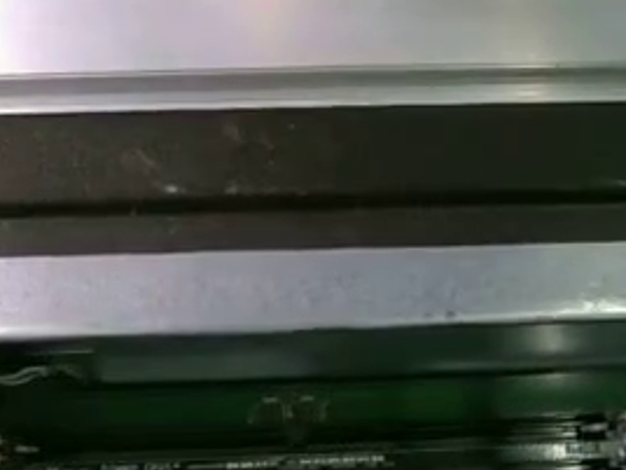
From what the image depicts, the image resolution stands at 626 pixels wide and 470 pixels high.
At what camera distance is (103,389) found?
0.215m

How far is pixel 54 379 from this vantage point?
213mm

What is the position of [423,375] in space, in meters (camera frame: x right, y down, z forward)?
(0.026, 0.033, 0.221)

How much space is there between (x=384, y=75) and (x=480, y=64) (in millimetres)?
27

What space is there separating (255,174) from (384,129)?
0.037 feet

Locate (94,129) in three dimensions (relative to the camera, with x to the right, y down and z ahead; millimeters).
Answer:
(-18, -9, 75)

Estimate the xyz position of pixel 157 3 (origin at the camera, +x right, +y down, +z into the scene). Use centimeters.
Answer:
(-4.5, -6.7, 26.6)

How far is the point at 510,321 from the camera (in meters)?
0.076

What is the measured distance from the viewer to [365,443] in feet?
0.713

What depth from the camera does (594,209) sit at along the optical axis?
0.257ft

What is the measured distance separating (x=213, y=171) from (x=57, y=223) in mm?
13

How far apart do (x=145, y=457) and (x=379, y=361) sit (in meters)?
0.058

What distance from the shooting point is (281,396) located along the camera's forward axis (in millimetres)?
218

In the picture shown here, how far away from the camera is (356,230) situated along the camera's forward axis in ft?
0.249

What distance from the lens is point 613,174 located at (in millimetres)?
78

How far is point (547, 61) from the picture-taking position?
0.271 metres

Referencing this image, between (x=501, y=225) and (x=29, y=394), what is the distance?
16.3 centimetres
